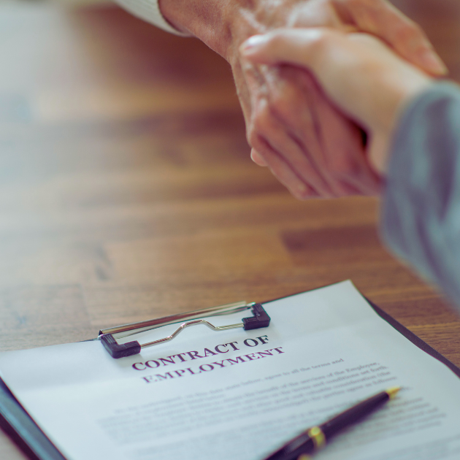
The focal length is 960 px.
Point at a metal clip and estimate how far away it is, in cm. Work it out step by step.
Position in the image: (166, 320)
Opposite edges: (101, 342), (264, 310)
Apparent size = √((264 - 101)² + (342 - 310)²) = 166 px
Actual size ≈ 9.8 cm
Distance from the camera = focal length × actual size / apparent size = 960 × 9.8 / 166 = 56.7 cm
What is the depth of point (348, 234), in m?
0.735
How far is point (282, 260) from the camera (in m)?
0.688
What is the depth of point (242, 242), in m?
0.717
